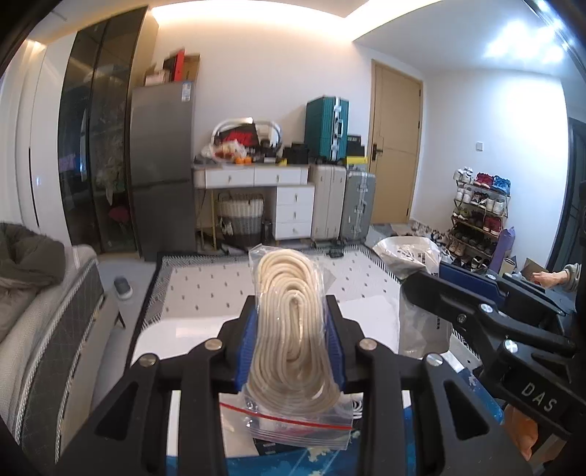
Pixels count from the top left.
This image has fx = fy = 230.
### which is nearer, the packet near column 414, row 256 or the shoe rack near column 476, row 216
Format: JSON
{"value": "packet"}

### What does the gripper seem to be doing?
holding a clear bag of pale coiled strands

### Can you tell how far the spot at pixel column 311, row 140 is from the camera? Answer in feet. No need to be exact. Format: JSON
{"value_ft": 6}

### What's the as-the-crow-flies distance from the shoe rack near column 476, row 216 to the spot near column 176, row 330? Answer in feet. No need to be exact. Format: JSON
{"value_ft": 9}

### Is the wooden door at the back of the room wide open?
No, the door is closed.

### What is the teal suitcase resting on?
other suitcases

